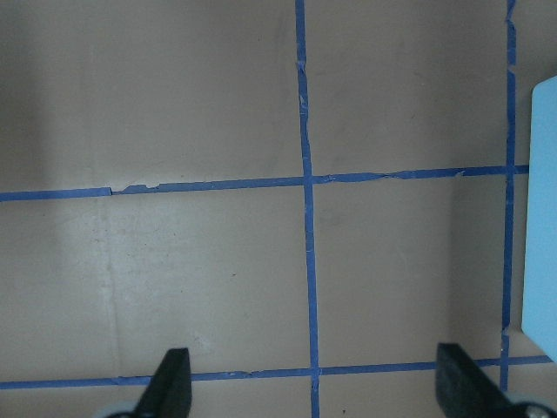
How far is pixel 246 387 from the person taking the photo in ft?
1.695

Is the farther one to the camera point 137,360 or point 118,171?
point 137,360

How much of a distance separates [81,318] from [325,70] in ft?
1.372

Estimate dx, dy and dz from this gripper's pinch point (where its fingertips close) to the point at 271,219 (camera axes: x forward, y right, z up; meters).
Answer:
(0.322, -0.021, 0.047)

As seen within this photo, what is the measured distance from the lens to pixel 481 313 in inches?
19.69

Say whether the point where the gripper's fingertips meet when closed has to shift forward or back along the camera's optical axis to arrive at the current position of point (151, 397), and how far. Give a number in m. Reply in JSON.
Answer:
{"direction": "back", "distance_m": 0.047}

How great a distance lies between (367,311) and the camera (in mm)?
501

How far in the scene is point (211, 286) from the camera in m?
0.495

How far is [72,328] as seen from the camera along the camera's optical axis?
0.501 m

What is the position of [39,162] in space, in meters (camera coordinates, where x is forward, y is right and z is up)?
(0.470, -0.280, 0.056)

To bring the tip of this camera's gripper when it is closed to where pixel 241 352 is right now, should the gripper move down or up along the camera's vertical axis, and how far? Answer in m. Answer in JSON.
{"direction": "down", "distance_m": 0.121}

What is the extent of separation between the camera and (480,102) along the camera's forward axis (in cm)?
46.1

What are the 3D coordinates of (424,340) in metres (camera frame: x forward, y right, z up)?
(0.506, 0.182, -0.164)

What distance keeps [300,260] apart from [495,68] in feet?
1.028

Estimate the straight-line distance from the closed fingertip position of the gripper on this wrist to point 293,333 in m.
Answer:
0.358

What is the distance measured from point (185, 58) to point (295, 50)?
0.404 feet

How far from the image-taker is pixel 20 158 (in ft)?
1.539

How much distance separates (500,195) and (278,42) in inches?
12.39

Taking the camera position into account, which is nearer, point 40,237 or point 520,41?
point 520,41

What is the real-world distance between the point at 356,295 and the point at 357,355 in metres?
0.080

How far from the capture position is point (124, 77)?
455 millimetres

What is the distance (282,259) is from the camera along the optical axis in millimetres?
490

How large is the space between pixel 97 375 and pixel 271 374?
0.728ft

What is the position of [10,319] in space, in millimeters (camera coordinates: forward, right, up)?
(499, -333, -135)

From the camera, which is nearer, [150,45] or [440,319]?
[150,45]
